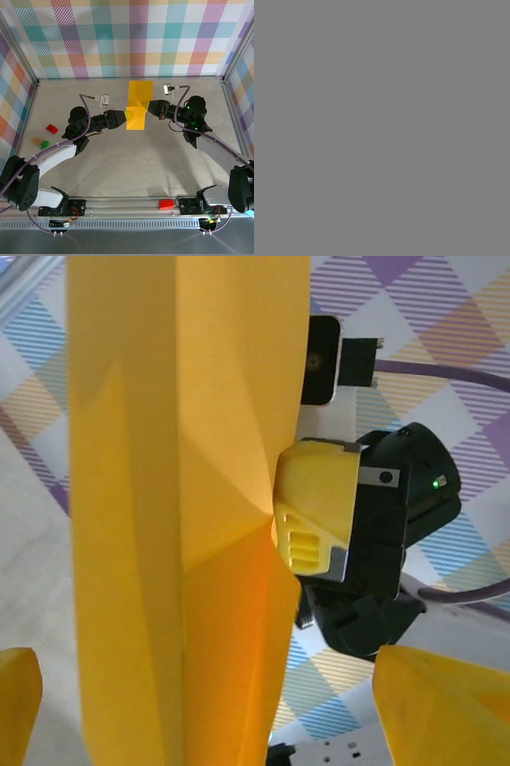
To be in line with the green light seen at (435, 482), the fingertips should slide 14 centimeters to the right.
